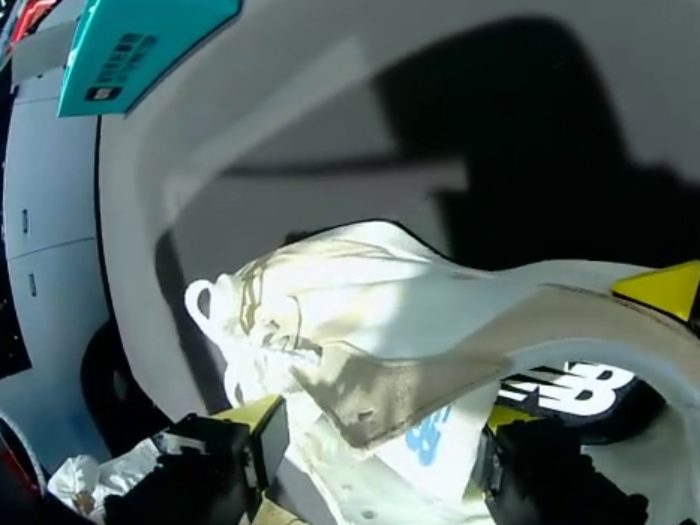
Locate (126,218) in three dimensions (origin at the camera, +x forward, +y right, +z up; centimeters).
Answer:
(45.2, -39.3, 8.3)

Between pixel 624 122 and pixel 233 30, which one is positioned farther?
pixel 233 30

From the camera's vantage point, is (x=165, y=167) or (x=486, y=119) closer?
(x=486, y=119)

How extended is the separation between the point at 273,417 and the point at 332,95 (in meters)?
0.182

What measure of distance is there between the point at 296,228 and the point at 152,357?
487 mm

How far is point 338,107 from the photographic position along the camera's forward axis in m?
0.183

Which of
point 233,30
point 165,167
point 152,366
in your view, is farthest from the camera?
point 152,366

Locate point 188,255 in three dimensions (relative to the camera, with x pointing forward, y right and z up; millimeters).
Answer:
(322, -181, 10)

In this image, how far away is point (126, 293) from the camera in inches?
20.82

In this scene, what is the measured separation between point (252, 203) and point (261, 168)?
0.029m

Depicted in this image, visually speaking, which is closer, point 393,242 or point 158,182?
point 393,242

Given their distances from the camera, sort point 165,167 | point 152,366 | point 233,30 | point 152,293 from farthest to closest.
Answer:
1. point 152,366
2. point 152,293
3. point 165,167
4. point 233,30

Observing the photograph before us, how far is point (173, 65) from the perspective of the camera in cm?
29.9

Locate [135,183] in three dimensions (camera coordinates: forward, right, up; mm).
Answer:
(402, -337, 126)

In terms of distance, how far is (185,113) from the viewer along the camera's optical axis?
11.32 inches

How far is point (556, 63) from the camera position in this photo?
0.356 ft

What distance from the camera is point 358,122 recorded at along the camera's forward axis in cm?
17.7

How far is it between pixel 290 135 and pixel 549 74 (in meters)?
0.167

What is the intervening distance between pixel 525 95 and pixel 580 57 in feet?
0.130

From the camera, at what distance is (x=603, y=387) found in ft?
0.290

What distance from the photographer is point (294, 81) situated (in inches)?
7.79

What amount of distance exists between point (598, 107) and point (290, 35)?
0.691ft

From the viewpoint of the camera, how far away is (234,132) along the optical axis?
9.53 inches
